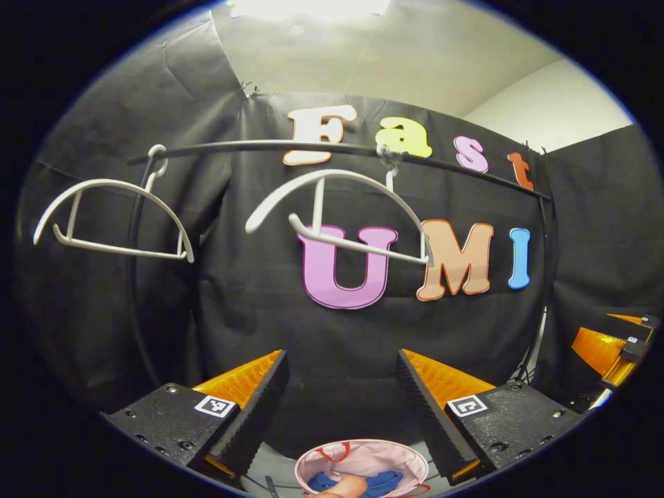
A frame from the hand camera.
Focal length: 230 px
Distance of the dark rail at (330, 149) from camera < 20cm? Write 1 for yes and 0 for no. 0
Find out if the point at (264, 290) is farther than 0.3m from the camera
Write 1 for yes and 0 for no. 1
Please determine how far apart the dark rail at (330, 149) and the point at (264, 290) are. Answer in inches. About 21.3in
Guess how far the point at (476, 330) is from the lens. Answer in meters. About 0.675m
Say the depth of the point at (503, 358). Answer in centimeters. About 66.5cm
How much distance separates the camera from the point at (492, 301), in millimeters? About 687mm
